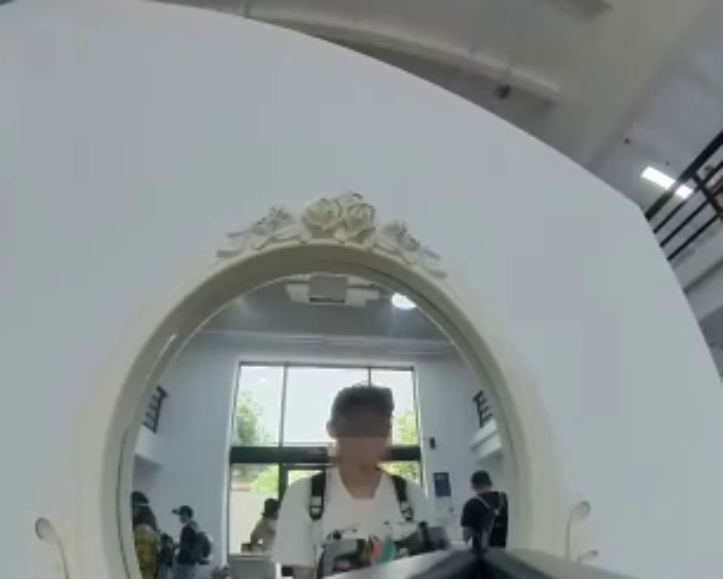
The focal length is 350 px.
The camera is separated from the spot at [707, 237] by 206.0 cm.
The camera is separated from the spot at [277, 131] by 67.5 cm.
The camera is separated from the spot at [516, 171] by 80.0 cm.
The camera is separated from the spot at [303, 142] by 66.4 cm.
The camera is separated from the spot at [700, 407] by 47.6 cm.
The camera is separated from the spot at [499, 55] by 392.3 cm.
